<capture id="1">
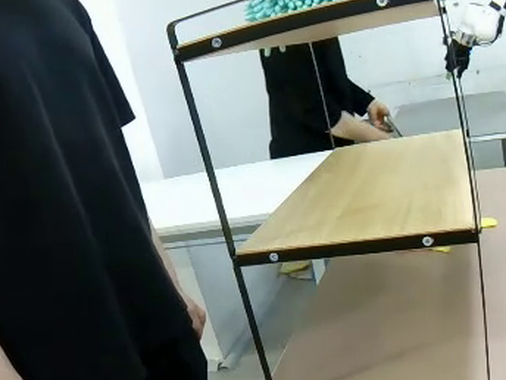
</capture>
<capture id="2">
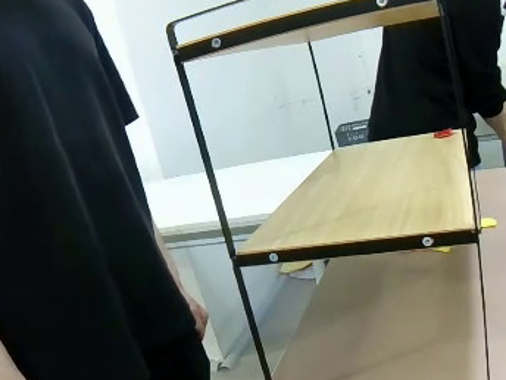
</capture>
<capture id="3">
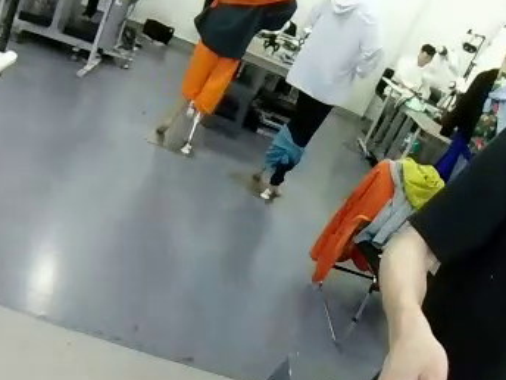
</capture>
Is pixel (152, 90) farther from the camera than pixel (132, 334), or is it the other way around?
pixel (152, 90)
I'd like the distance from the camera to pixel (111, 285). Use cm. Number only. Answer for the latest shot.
217.9
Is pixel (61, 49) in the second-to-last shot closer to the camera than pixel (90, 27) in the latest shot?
Yep.
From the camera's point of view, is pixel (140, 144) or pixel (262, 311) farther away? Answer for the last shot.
pixel (140, 144)
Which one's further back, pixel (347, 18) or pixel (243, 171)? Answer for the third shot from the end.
pixel (243, 171)
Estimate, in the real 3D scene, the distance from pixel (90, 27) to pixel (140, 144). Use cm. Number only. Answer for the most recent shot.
189.8
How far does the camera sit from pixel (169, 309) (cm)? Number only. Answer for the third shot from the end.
77.2
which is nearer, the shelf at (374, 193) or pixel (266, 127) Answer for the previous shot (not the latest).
shelf at (374, 193)
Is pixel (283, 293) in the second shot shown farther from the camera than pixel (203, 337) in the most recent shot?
Yep.
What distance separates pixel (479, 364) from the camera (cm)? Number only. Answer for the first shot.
46.0
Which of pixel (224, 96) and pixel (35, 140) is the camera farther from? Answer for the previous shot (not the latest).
pixel (224, 96)
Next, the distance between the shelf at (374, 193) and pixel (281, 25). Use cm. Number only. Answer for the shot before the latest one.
21.1
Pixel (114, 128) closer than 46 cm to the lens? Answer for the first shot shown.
Nope.
